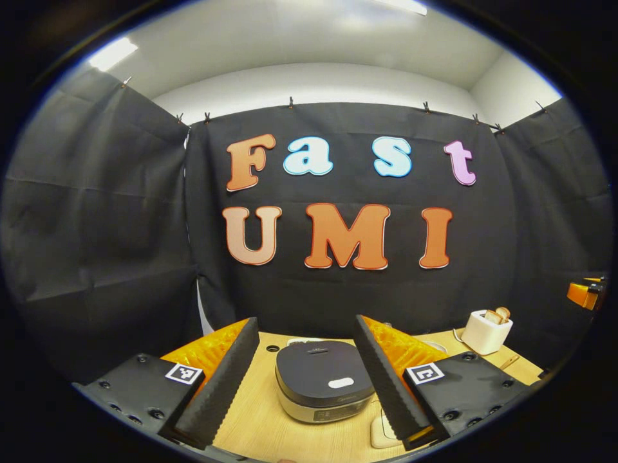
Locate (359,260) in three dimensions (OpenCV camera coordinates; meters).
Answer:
(0.211, 0.135, 0.833)

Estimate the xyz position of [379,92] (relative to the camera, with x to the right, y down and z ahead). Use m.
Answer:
(0.408, -0.908, 0.872)

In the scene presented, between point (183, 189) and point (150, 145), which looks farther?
point (183, 189)

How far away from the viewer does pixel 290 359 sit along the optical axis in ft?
1.23

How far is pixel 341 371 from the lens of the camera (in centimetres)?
31.4

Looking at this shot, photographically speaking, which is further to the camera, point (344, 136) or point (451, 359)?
point (344, 136)

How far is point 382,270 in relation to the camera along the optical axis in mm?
817

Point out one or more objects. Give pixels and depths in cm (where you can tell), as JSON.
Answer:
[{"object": "tabletop", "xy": [277, 431]}, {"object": "closed rice cooker", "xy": [324, 389], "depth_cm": 25.3}]

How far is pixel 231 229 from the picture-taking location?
3.132 feet

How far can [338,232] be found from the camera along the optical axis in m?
0.85

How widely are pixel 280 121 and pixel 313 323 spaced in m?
1.15

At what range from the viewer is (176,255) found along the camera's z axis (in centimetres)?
86.5

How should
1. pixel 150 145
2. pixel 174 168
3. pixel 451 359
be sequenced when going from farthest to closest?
pixel 174 168 > pixel 150 145 > pixel 451 359

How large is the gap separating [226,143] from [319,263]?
0.85 metres

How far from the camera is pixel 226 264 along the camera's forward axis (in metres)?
1.00

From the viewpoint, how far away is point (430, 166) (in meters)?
0.79

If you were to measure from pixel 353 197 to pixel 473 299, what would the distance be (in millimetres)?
839

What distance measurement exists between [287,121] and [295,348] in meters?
1.08
